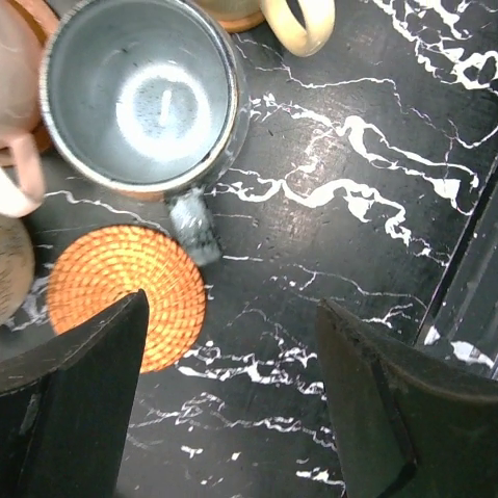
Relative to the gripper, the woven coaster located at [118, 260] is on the left.
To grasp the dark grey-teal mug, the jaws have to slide left.
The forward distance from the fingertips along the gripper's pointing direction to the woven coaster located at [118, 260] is 9 centimeters.
